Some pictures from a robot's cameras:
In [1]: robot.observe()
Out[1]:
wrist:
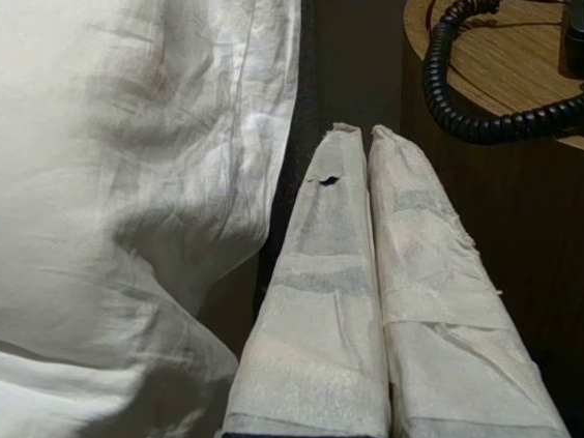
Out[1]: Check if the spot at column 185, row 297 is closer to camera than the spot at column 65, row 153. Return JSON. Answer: {"estimate": false}
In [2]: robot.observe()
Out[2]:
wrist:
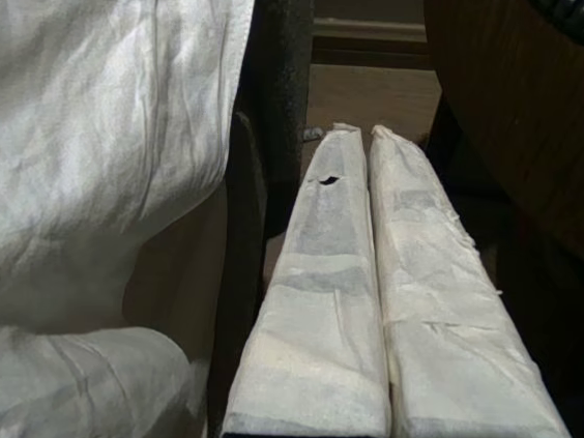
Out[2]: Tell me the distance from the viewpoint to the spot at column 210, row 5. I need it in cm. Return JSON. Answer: {"estimate_cm": 21.9}
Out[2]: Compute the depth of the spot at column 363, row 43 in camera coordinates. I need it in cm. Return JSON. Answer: {"estimate_cm": 83.8}
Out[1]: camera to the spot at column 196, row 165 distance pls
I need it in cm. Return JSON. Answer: {"estimate_cm": 36.8}
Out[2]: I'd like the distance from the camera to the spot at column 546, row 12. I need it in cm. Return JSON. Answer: {"estimate_cm": 19.8}
